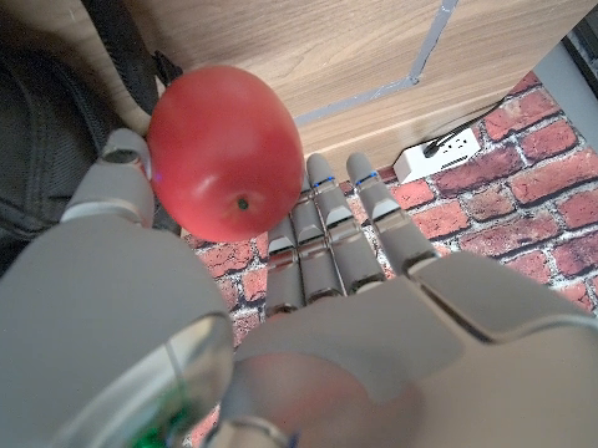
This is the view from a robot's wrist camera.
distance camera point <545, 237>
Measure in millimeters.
543 millimeters
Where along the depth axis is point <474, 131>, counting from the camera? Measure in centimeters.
60.5 centimeters
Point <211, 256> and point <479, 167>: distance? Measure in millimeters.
589 millimeters
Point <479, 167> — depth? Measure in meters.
0.602 meters
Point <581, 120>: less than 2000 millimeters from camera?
yep
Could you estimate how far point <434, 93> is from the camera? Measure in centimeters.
40.6 centimeters
